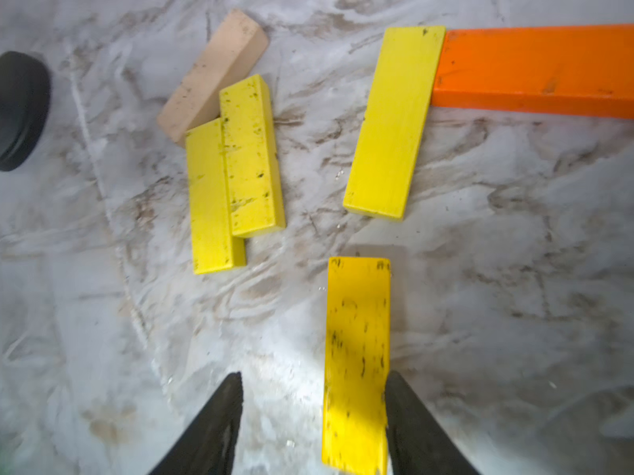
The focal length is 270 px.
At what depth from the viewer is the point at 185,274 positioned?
180 mm

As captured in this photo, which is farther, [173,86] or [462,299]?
[173,86]

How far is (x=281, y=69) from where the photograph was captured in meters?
0.17

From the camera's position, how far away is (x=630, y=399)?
104mm

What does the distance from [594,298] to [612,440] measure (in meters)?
0.05

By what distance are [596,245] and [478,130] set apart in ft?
0.22

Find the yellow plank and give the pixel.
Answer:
(388, 122)

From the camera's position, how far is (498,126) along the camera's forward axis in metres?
0.13

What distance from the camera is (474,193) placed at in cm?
12.8

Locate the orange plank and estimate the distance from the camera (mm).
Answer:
(556, 69), 112 mm

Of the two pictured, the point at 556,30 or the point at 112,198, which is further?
the point at 112,198

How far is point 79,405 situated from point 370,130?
0.898ft

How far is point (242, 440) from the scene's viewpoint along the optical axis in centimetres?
15.3

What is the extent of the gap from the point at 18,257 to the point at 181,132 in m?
0.22

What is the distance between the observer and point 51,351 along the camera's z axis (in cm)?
21.6

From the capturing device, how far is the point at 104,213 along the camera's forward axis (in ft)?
0.70

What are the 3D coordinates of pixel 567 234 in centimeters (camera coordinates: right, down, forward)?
(10.7, -0.1, 11.5)

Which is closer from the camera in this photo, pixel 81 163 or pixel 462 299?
pixel 462 299

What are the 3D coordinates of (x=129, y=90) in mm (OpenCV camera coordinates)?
(-157, -115, 220)
